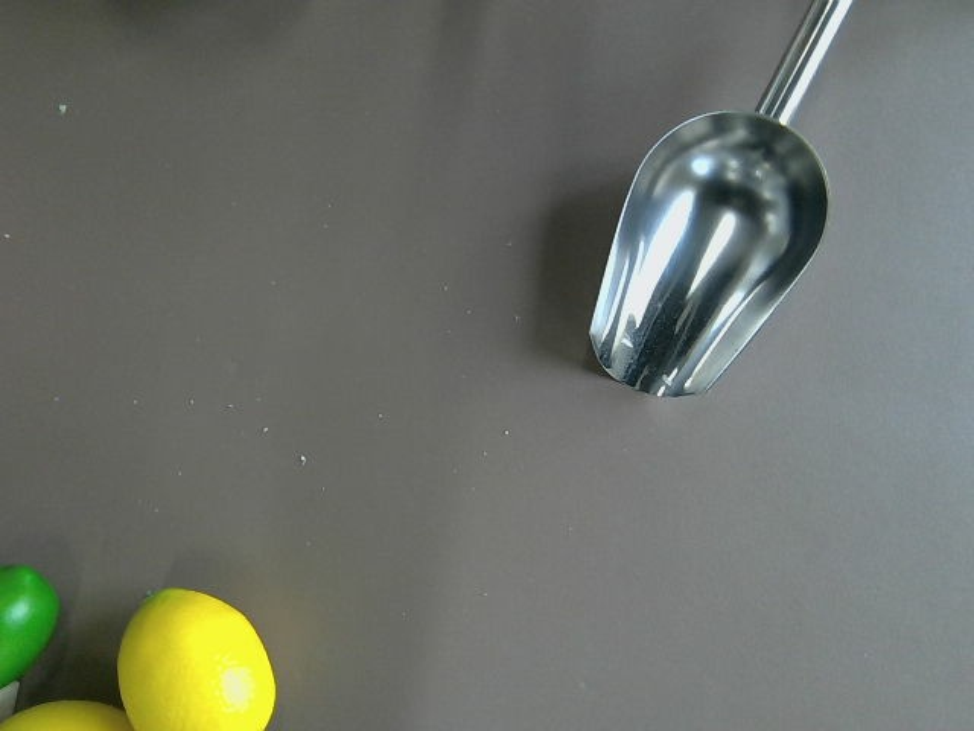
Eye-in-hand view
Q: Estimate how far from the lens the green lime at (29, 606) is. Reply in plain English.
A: The green lime at (29, 606) sits 14.0 inches from the camera.
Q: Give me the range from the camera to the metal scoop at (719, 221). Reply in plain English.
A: The camera's distance to the metal scoop at (719, 221) comes out to 14.4 inches.
